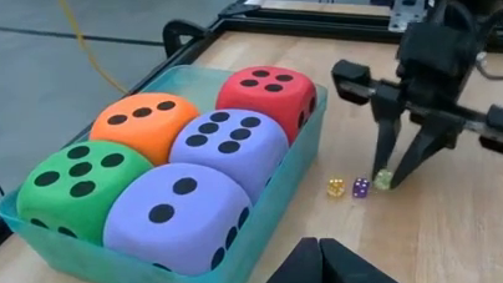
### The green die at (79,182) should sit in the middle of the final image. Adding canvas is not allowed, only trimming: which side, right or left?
right

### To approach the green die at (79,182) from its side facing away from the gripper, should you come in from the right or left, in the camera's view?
left

